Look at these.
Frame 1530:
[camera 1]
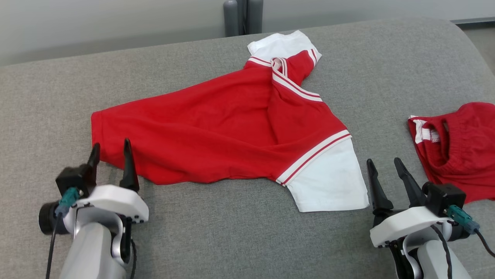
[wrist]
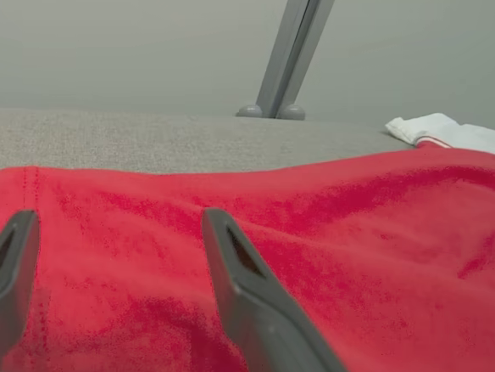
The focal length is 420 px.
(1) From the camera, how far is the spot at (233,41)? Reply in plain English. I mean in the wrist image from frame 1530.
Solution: Roughly 0.575 meters.
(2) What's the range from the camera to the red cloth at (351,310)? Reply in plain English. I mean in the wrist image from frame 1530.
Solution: Its depth is about 0.171 meters.
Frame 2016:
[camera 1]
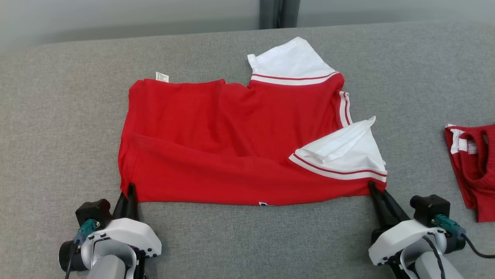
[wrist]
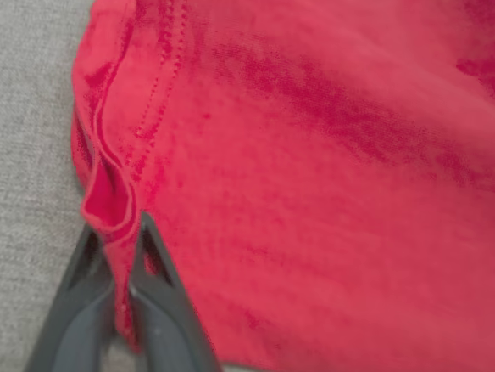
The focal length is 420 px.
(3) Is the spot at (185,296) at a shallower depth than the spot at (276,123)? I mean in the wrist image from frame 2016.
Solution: yep
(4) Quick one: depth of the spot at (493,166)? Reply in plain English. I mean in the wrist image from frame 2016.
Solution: 0.135 meters from the camera.
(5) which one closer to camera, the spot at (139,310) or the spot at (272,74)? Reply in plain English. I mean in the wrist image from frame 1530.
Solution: The spot at (139,310) is closer.
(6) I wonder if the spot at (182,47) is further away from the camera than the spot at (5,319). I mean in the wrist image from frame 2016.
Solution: yep
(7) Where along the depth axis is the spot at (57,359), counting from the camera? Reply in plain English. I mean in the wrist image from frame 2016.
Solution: About 0.058 meters.
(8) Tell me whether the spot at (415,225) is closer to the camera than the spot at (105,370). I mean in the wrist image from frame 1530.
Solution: nope
